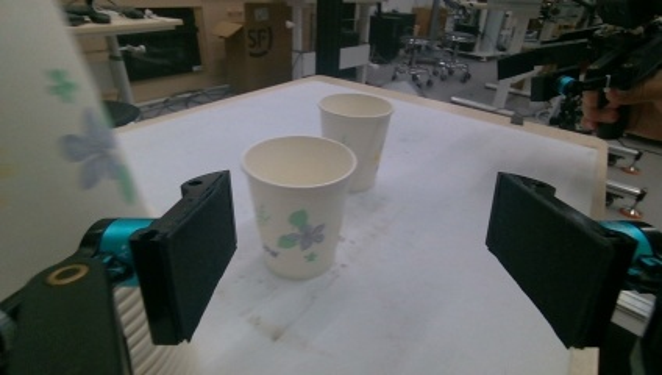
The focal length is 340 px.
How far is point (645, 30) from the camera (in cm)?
29.9
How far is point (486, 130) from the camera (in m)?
0.499
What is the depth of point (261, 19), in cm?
240.7
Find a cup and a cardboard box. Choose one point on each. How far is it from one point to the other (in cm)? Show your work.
Cup: at (297, 167), depth ≈ 24.5 cm
Cardboard box: at (256, 36), depth ≈ 243.7 cm
Offset across the image ≈ 118.8 cm
Depth offset = 243.7 − 24.5 = 219.2 cm
Straight-line distance = √(offset across the image² + depth offset²) = √(118.8² + 219.2²) = 249.3 cm
